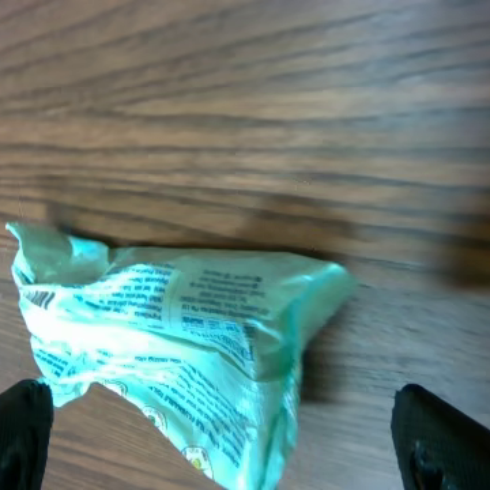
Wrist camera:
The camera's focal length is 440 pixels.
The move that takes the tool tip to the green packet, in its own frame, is 1.3 centimetres to the left, 0.2 centimetres up and 2.7 centimetres forward.
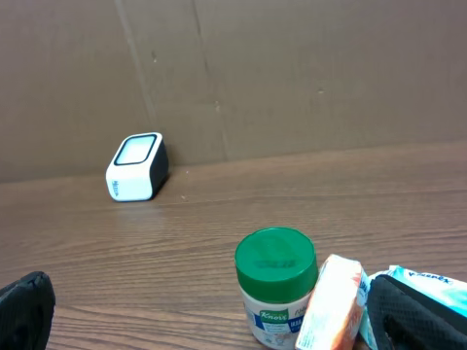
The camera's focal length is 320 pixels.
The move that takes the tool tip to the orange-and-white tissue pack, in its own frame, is 8.4 centimetres to the right, 10.8 centimetres down and 9.3 centimetres forward.
